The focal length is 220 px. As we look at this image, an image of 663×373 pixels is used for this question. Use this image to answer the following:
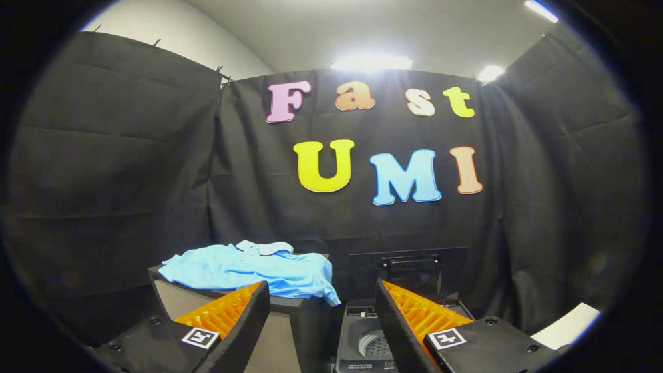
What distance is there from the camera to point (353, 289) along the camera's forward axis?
566 millimetres

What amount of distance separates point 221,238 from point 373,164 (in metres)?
0.912

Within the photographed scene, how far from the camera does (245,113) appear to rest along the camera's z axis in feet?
3.780

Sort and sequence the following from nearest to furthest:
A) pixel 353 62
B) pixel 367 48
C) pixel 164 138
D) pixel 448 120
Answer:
pixel 164 138, pixel 448 120, pixel 367 48, pixel 353 62

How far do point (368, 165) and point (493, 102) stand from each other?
1.021m

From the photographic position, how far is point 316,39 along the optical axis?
6.516 ft

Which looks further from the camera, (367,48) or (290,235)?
(367,48)

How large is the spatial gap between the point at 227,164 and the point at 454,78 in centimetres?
159.4

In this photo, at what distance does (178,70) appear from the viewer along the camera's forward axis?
830 mm

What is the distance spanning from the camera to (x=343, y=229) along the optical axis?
1.099 metres

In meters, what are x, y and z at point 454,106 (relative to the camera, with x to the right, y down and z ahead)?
(0.769, -0.588, 1.120)

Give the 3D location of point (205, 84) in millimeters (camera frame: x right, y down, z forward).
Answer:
(-788, -755, 1067)

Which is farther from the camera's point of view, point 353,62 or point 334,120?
point 353,62

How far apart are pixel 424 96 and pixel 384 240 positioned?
3.303ft

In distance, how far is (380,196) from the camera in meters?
1.091

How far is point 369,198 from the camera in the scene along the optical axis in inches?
43.46

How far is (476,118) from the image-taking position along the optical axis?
1.081m

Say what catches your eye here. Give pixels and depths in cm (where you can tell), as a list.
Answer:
- light blue shirt (256, 271): 36.9 cm
- dark box-like stand (289, 350): 28.8 cm
- small top-loading washing machine (363, 363)
